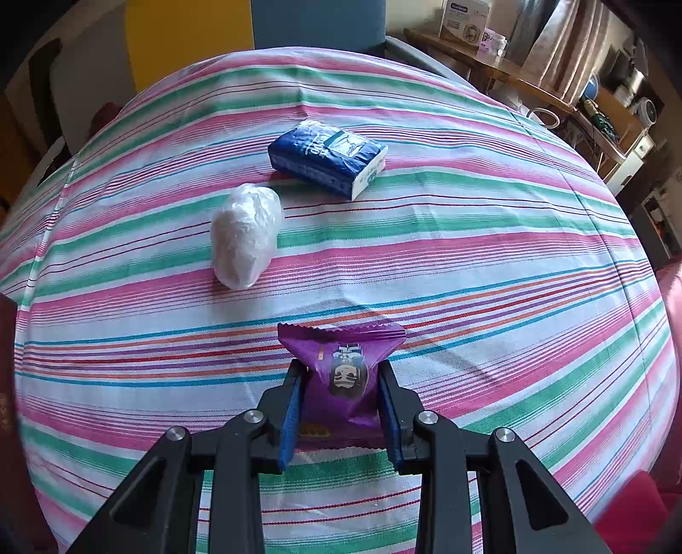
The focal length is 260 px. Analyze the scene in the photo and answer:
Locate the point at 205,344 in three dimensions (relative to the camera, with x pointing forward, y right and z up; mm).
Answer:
(131, -74, -26)

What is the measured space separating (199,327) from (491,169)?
280 mm

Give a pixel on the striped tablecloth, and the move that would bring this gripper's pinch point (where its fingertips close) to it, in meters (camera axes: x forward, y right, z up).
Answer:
[469,264], offset (0.030, 0.086, 0.058)

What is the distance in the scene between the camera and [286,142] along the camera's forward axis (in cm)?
16.1

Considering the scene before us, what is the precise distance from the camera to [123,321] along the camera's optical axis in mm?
130

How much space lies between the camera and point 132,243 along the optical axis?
154 mm

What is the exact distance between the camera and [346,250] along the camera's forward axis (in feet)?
0.52

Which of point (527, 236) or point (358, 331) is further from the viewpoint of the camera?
point (527, 236)

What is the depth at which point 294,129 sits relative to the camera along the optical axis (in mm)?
168

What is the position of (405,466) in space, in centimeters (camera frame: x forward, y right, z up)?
(6.5, 2.0, -5.1)

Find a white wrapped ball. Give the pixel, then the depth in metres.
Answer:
[247, 235], 0.120 metres

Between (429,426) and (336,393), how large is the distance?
0.120 ft

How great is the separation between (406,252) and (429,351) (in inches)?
2.49

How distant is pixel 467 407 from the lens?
0.12 meters

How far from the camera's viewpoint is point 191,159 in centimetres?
19.2

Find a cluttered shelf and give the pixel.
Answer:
(588, 98)

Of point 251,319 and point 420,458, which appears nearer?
point 420,458

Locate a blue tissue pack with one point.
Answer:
(328, 158)

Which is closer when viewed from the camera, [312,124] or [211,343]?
[211,343]

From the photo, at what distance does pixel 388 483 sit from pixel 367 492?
11 mm

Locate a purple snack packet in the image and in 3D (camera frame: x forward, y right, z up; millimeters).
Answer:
(343, 371), at (97, 2, -28)

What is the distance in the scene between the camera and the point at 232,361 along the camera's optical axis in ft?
0.42
